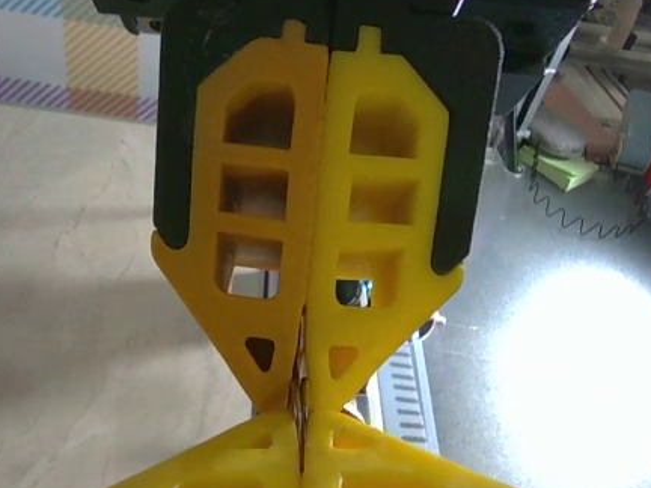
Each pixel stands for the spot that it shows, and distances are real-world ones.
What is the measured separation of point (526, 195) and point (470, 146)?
65.9cm

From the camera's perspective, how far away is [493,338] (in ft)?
1.753

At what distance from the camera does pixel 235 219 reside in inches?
3.63

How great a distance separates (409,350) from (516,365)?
0.095 meters

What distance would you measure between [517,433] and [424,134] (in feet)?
1.414

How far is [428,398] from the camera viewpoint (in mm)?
472

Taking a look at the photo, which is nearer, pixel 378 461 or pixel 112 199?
pixel 378 461

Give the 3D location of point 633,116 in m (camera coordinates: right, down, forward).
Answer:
(0.419, -0.174, 0.816)

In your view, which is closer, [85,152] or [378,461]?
[378,461]

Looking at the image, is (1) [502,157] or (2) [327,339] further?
(1) [502,157]

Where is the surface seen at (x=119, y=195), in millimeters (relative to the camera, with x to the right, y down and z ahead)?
(-204, -49, 575)

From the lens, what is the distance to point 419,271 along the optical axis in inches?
3.78

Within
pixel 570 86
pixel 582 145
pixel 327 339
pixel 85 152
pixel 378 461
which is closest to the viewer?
pixel 378 461

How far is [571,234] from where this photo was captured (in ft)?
2.208

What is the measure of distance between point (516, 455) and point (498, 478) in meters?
0.027

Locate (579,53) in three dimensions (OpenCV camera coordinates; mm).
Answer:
(459, -346, 1077)

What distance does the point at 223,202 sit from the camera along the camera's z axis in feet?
0.306

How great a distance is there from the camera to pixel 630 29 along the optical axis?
43.53 inches

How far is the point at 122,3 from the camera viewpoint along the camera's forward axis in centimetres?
11.6

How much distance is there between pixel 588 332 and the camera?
1.854ft

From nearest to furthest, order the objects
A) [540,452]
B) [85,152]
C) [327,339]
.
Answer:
1. [327,339]
2. [540,452]
3. [85,152]

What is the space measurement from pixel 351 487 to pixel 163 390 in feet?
1.261

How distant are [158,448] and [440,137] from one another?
36.5 cm
